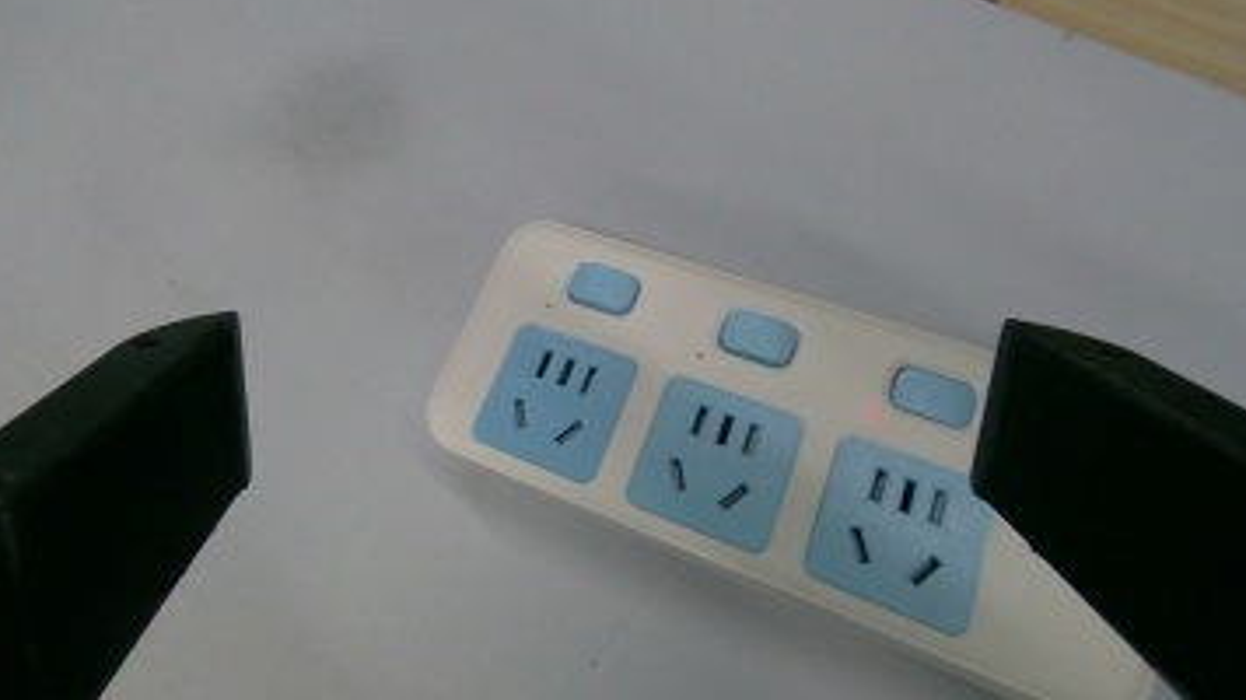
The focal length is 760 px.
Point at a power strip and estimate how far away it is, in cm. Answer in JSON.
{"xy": [719, 411], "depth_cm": 18.3}
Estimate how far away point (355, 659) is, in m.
0.20
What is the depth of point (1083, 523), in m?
0.08
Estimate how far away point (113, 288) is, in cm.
27.1
